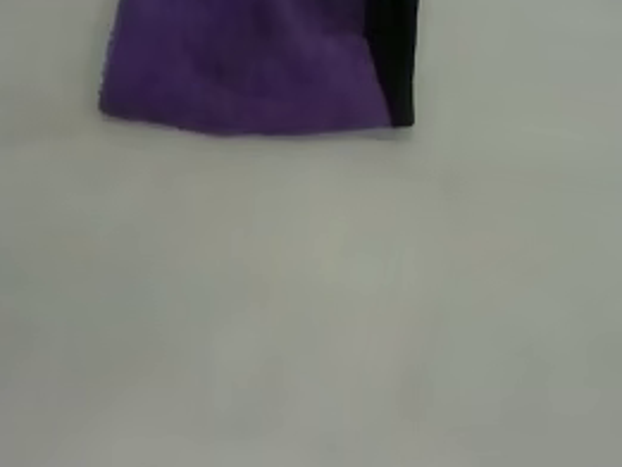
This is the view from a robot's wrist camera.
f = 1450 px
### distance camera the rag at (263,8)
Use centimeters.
Depth: 57.1 centimetres.

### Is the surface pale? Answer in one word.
Yes

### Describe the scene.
A piece of purple fabric with a black strip along its right side lies on a plain, pale surface. It is cut off by the top edge of the photo. The rest of the surface is empty.

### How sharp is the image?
The image is somewhat soft and blurry, with little fine detail.

